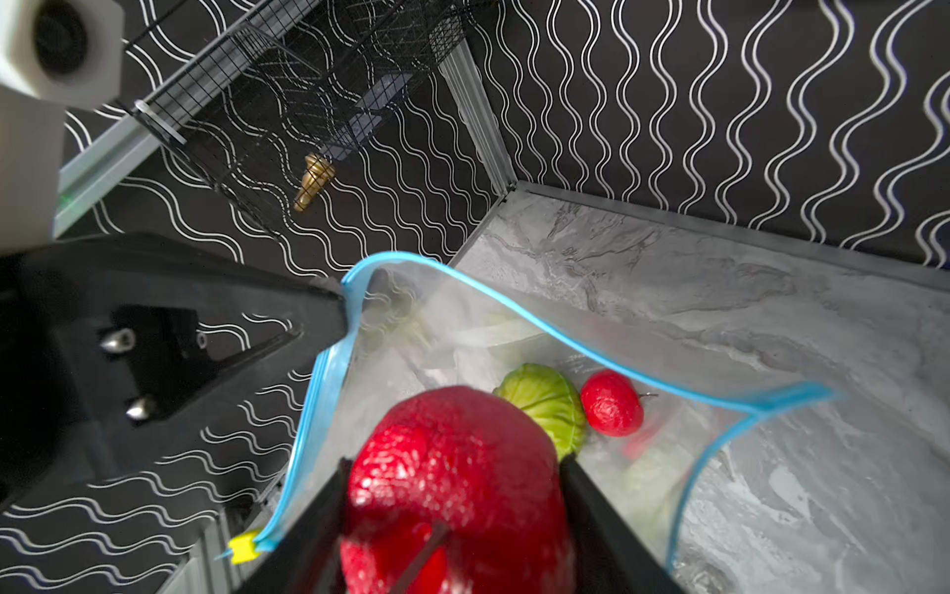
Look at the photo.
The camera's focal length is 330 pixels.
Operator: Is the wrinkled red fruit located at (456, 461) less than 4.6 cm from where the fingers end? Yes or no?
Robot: yes
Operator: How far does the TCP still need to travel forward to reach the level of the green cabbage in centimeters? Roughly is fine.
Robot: about 19 cm
